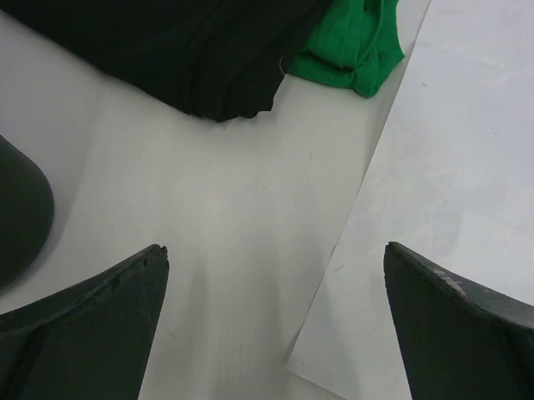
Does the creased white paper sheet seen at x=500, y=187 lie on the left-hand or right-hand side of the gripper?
right
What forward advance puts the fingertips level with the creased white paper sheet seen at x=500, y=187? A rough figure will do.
approx. 7 cm
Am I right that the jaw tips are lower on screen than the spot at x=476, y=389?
no
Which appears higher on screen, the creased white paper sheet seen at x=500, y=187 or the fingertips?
the creased white paper sheet seen at x=500, y=187
